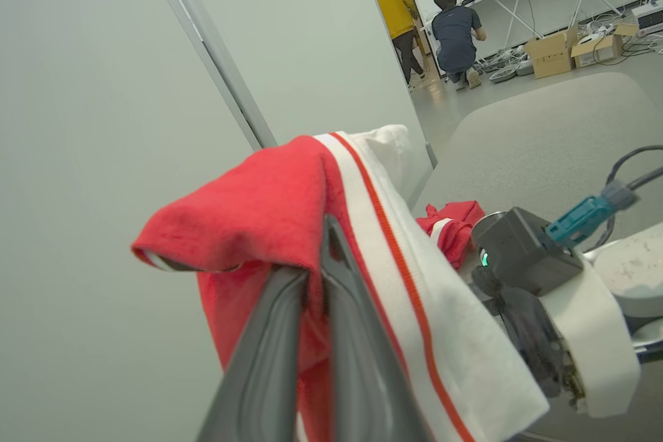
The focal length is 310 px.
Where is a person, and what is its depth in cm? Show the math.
Position in the image: (454, 28)
Edge pixels: (438, 42), (485, 33)
Apparent span = √((485 - 438)² + (42 - 33)²) = 48 px
True span ≈ 48.5 cm
Distance from the camera = focal length × true span / apparent span = 310 × 48.5 / 48 = 313.2 cm
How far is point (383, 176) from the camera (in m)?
0.134
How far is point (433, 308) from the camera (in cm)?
10.7
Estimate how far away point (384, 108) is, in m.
1.260
